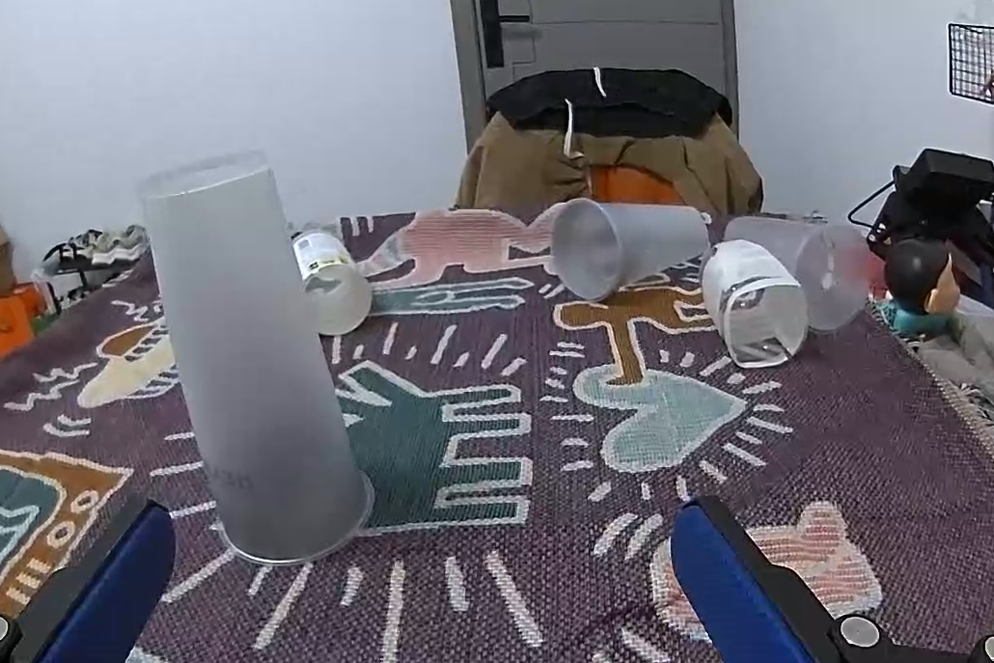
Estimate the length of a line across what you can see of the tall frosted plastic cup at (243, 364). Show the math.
Physical size ~ 6.5 cm
Edge pixels: (181, 383), (320, 341)
Size in the image = sqrt((320 - 181)**2 + (383 - 341)**2) = 145 px
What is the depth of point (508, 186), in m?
1.146
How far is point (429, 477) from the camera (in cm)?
31.7
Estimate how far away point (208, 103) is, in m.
1.846
